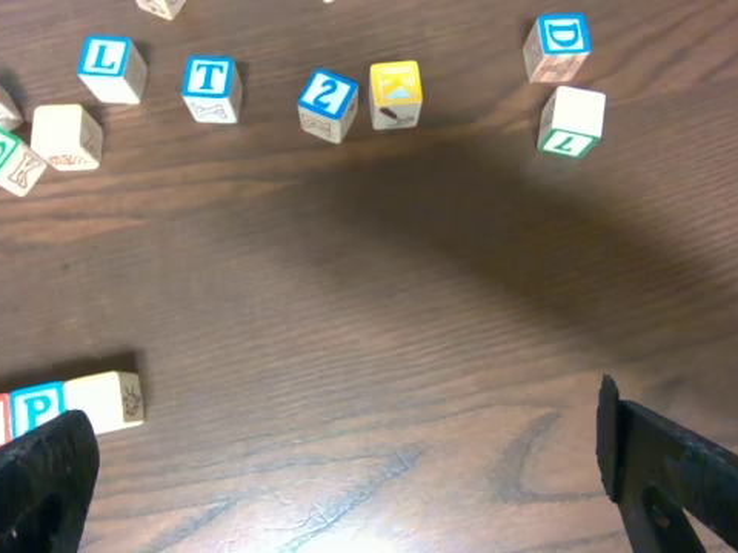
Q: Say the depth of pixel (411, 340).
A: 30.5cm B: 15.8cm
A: A
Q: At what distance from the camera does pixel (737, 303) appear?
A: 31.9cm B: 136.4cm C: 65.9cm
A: A
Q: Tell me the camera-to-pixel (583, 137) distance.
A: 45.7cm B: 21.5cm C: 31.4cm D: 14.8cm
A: C
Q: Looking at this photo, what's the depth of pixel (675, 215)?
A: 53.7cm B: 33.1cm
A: B
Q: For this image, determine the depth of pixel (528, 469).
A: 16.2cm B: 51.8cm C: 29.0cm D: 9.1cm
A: C
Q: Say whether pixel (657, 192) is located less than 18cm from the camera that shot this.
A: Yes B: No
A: B
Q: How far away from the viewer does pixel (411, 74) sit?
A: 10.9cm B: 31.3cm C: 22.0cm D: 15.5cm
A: B
